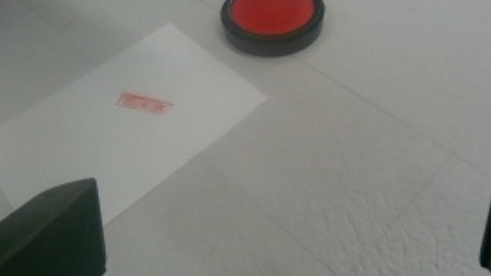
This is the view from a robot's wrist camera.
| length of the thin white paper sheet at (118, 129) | 15 cm |
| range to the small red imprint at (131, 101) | 24 cm |
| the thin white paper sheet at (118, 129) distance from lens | 23 cm |
